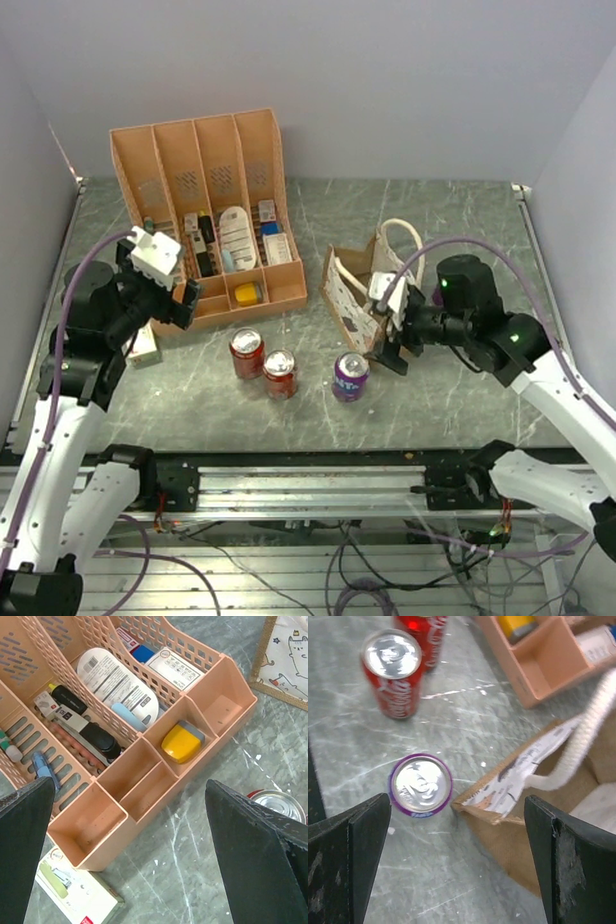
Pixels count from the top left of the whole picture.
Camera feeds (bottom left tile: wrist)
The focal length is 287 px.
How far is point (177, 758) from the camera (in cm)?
38.3
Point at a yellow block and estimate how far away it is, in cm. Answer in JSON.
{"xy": [182, 741], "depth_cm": 39.1}
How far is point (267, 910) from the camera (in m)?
0.086
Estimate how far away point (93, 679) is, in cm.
47.0
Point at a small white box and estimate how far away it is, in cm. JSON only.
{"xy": [78, 895], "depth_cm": 34.6}
